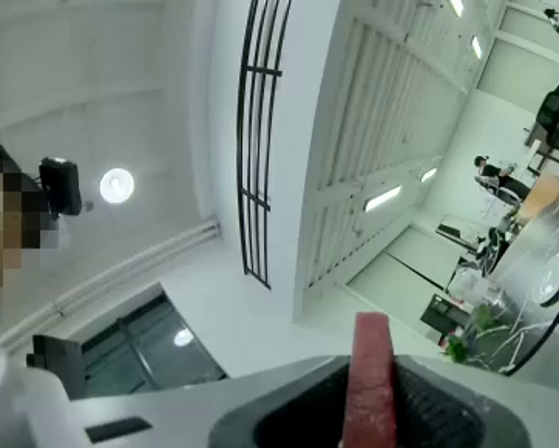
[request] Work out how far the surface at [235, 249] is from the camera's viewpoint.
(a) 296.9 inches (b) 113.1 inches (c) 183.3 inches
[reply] c
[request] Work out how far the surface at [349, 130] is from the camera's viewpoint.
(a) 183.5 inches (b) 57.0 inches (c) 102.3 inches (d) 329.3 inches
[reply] c
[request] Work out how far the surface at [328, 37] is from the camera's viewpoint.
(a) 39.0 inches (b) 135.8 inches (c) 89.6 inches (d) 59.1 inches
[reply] d
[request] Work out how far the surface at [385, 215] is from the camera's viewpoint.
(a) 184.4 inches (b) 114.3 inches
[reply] a
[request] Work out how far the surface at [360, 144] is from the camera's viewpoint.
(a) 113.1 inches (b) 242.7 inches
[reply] a
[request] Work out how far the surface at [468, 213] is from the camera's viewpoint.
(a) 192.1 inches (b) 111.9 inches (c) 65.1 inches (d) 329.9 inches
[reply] a
